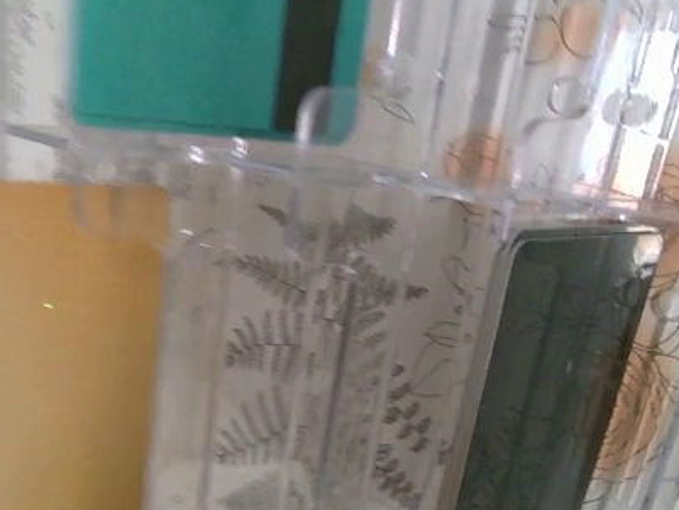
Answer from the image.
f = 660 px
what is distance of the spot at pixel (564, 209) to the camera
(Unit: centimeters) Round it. 15 centimeters
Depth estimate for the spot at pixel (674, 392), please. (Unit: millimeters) 141 millimeters
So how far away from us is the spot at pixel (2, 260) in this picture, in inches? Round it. 4 inches
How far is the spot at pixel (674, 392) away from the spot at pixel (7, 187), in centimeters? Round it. 14 centimeters
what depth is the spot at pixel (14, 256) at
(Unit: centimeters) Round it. 11 centimeters
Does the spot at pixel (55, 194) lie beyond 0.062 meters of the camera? yes
